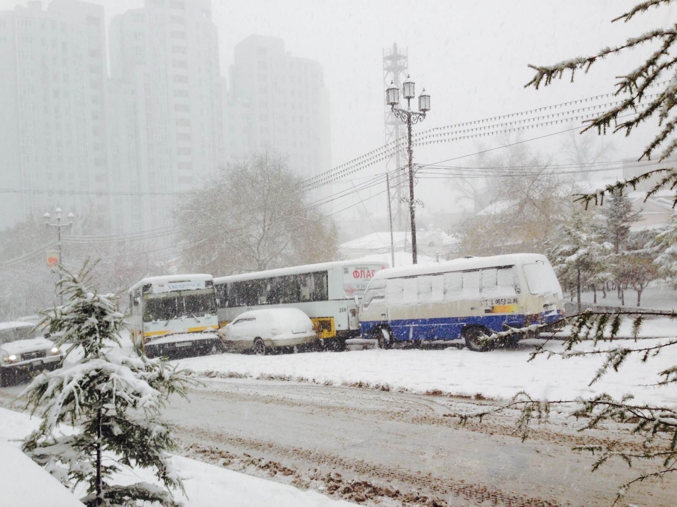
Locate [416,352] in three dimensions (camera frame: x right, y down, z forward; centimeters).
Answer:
(234, 295, 1602)

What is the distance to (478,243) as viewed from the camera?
3338 centimetres

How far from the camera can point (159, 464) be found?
12.4 feet

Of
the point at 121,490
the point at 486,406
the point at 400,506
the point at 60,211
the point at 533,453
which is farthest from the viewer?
the point at 60,211

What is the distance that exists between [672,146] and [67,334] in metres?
3.95

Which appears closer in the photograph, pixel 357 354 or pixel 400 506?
pixel 400 506

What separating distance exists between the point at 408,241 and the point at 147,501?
59748mm

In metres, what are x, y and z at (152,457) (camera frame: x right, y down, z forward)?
(-1.31, 1.43, 3.77)

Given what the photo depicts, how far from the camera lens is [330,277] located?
20.0 meters

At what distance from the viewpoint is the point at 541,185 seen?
107 feet

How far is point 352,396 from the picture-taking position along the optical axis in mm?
10344

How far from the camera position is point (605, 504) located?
15.2ft

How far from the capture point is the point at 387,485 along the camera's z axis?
5395 mm

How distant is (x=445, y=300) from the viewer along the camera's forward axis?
54.2 feet

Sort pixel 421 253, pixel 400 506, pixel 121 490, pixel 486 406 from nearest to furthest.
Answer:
pixel 121 490 → pixel 400 506 → pixel 486 406 → pixel 421 253

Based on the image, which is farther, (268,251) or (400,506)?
(268,251)

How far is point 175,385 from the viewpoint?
4035mm

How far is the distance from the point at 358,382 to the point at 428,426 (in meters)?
3.98

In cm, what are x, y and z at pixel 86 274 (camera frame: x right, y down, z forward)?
(-190, 16, 404)

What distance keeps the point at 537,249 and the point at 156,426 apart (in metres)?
31.1

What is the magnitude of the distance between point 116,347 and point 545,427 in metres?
5.69

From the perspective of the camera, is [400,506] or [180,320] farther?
[180,320]

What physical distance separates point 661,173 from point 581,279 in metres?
21.8
